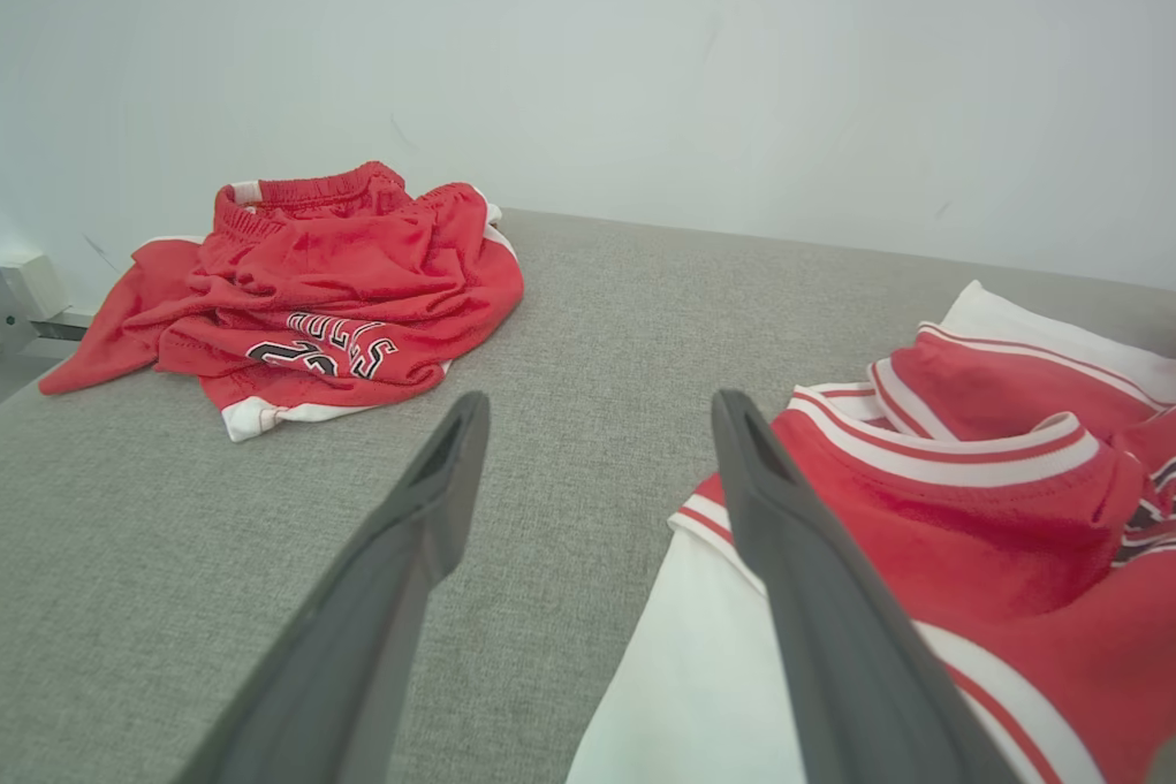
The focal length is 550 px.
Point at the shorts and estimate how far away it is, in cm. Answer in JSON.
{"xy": [317, 295], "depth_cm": 25.3}
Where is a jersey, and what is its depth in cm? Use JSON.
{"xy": [1008, 508], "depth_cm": 18.0}
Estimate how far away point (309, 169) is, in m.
0.612
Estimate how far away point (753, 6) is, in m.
0.485
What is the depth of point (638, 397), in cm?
25.0
